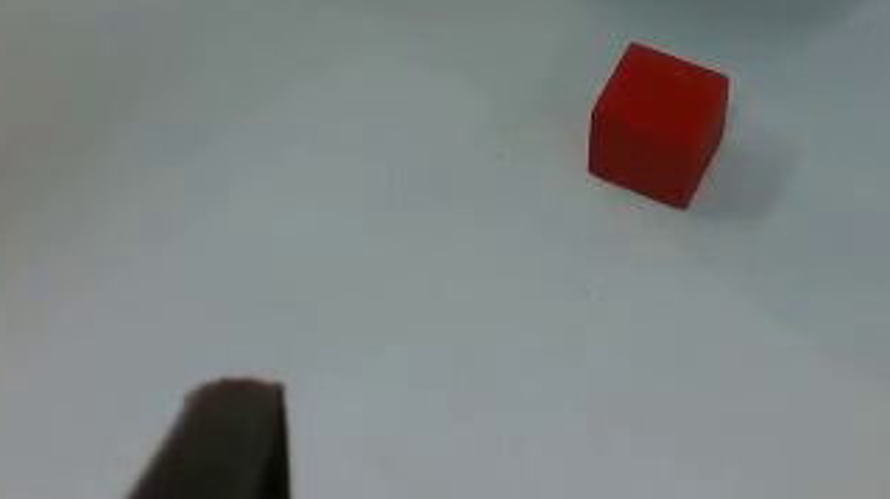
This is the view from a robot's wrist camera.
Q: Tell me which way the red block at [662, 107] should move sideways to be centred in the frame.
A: left
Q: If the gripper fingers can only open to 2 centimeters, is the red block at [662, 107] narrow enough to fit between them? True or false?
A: false
